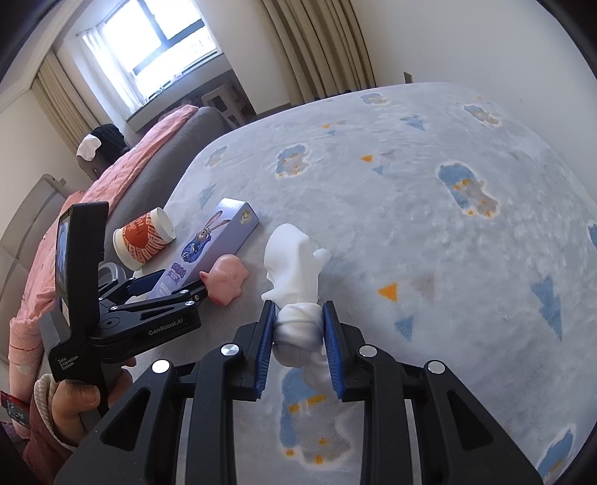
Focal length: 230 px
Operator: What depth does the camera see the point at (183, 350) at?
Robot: Close to 18.6 centimetres.
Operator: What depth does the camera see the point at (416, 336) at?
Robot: Close to 13.2 centimetres.
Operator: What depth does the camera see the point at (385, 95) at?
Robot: Close to 36.5 centimetres.
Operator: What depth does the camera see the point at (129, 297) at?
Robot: Close to 19.0 centimetres.
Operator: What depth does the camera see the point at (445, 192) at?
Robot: Close to 18.8 centimetres.
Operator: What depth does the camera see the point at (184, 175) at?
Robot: Close to 44.5 centimetres.
